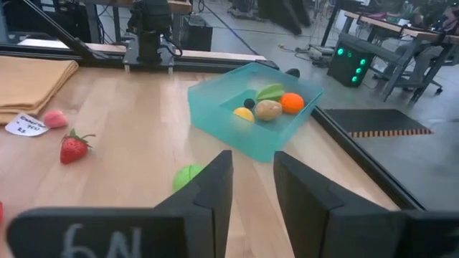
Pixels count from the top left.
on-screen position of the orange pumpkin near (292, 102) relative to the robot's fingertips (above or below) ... above
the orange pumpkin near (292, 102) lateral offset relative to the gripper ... right 12.7 centimeters
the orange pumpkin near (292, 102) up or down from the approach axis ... down
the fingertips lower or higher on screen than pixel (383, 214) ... higher
